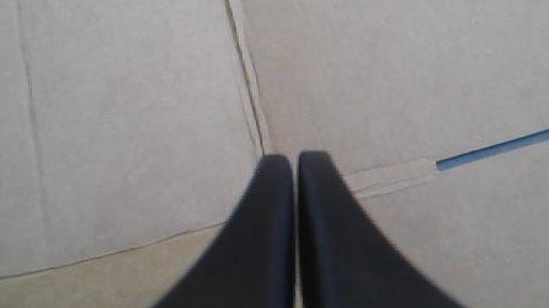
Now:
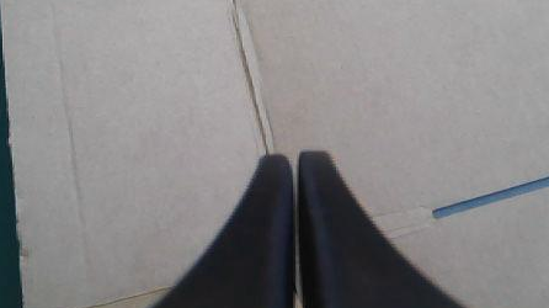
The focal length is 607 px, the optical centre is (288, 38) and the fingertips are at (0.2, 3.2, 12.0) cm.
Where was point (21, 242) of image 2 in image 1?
out of view
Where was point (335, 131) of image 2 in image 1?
[327, 76]
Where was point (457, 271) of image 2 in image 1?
[464, 229]
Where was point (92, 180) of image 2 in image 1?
[53, 129]
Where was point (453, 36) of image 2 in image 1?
out of view
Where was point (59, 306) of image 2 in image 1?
[12, 267]
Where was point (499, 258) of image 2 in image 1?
[511, 213]
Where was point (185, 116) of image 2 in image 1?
[160, 60]
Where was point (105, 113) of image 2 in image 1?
[68, 56]
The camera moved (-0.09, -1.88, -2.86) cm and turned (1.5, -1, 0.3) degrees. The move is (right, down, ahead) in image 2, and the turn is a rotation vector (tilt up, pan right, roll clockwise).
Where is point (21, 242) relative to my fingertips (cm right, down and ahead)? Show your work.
Match in image 1: out of view, so can't triangulate
Estimated depth ≈ 24.8 cm
Right of the camera ≈ -10.8 cm
Down from the camera ≈ 8.2 cm
From the fingertips = (right, down, depth) - fingertips = (-10.8, 8.2, 24.8) - (0.2, 3.2, 12.0) = (-11.0, 5.0, 12.8) cm
Between the fingers? no
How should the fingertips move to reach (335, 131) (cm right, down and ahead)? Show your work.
Match in image 1: (327, 76)
Lens distortion: small
Without the rotation = (327, 76) rotated by (-1.5, 1, -0.3) degrees = (338, 92)
Disparity in y = 92 - 131 = -39 px
Pixels from centre = 92 - 38 = 54 px
Depth = (focal length · move down - pixels from centre · move ahead) / disparity = (607 · (-1.88) - 54 · (-2.86)) / (-39) = (-1141.16 - (-154.44)) / (-39) = -986.72 / (-39) = 25.3 cm
Right of the camera = (x - centre x) · depth / focal length = (335 - 288) · 25.3 / 607 = 2.0 cm
Down from the camera = (y - centre y) · depth / focal length = (131 - 38) · 25.3 / 607 = 3.9 cm
From the fingertips = (right, down, depth) - fingertips = (2.0, 3.9, 25.3) - (0.2, 3.2, 12.0) = (1.8, 0.7, 13.3) cm
Between the fingers? no
